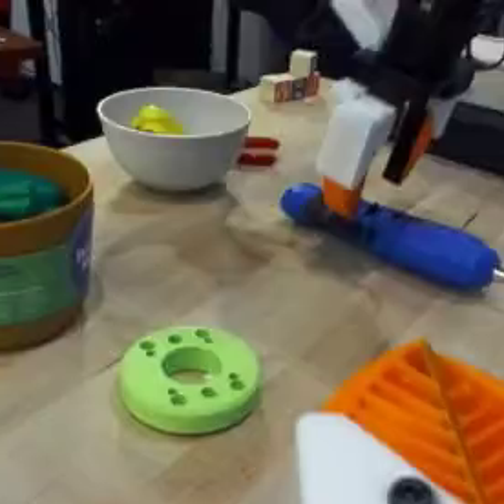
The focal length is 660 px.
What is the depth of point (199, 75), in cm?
246.3
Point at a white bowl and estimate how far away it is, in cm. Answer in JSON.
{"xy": [174, 163], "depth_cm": 62.0}
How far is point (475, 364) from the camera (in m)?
0.48
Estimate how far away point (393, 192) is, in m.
0.72
